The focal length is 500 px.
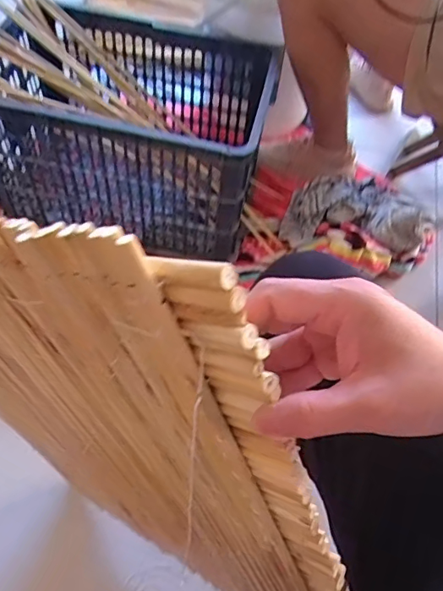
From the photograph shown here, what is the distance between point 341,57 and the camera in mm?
931

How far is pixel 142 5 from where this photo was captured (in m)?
1.388

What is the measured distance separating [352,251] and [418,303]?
0.202 m

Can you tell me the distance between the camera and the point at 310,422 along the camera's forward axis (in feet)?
0.714

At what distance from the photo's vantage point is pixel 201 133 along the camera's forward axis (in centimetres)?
113.4

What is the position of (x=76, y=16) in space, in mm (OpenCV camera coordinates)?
(-263, -506, 957)

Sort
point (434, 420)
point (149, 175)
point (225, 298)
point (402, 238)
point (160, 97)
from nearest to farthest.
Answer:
point (225, 298), point (434, 420), point (149, 175), point (402, 238), point (160, 97)

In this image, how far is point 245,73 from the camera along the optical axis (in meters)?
1.014

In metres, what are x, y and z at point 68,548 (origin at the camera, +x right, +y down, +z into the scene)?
(-0.240, 0.400, 0.771)

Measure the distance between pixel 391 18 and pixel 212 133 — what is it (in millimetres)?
441

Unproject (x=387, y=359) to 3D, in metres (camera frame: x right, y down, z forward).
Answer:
(0.074, 0.029, 0.220)

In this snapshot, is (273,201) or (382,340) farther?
(273,201)

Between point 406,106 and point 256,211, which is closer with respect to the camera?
point 406,106

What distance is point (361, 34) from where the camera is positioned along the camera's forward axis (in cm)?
86.2

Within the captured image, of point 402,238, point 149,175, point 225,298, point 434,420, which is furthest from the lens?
point 402,238

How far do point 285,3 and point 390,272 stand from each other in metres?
0.524

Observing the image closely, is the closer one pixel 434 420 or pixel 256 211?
pixel 434 420

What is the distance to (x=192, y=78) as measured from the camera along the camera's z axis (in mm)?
1061

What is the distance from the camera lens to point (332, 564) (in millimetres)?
318

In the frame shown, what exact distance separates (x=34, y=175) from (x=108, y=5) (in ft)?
2.479

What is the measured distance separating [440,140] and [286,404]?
104.1 centimetres

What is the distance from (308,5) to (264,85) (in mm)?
169

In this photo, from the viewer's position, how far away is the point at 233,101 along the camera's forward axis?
41.80 inches
